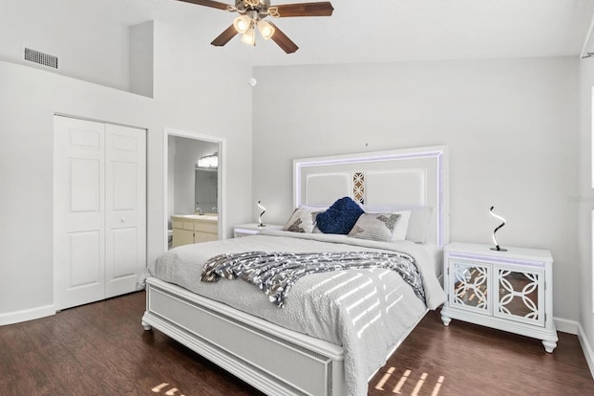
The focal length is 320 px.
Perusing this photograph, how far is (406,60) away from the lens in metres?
3.58

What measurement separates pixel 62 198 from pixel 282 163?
2737 millimetres

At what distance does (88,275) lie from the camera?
3418 millimetres

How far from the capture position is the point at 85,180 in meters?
3.37

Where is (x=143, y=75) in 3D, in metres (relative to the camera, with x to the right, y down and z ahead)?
(-1.92, -1.54, 3.96)

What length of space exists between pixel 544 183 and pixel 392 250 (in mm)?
1549

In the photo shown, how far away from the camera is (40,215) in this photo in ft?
10.0

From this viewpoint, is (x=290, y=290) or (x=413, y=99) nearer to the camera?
(x=290, y=290)

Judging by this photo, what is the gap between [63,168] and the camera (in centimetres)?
322

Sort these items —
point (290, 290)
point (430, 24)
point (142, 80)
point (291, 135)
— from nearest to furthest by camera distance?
point (290, 290)
point (430, 24)
point (142, 80)
point (291, 135)

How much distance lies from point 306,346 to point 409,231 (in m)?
1.98

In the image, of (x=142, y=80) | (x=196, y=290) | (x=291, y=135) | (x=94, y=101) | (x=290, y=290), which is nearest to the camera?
(x=290, y=290)

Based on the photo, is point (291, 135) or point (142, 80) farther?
point (291, 135)

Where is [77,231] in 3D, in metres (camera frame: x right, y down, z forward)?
(-2.32, 0.35, 3.34)

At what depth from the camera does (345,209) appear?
3.53 metres

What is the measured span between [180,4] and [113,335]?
3.33 metres

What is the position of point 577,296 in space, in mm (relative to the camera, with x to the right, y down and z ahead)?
(2388, 834, 2684)

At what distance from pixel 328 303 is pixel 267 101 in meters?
3.96

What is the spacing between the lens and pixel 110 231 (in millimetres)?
3580

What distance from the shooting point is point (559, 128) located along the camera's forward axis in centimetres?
277

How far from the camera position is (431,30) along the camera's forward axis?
9.40ft

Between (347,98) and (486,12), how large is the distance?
1835mm

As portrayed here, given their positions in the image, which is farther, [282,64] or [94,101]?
[282,64]
